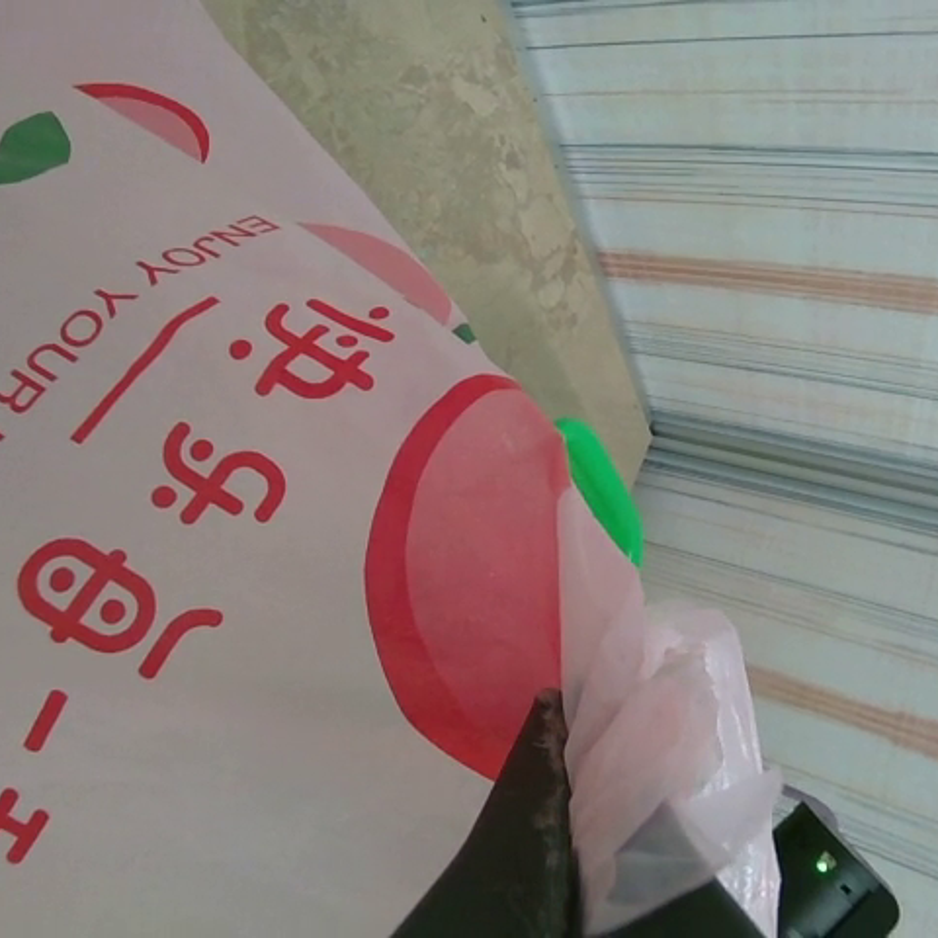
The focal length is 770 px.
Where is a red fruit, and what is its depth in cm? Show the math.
Position in the image: (462, 561)
Edge pixels: (453, 757), (475, 376)
Apparent size = sqrt((475 - 453)^2 + (757 - 376)^2) = 382 px
True size ≈ 7.8 cm
Distance from the camera = focal length * true size / apparent size = 770 * 7.8 / 382 = 15.7 cm
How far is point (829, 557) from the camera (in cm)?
85.4
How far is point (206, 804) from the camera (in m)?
0.145
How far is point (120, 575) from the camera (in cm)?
15.0
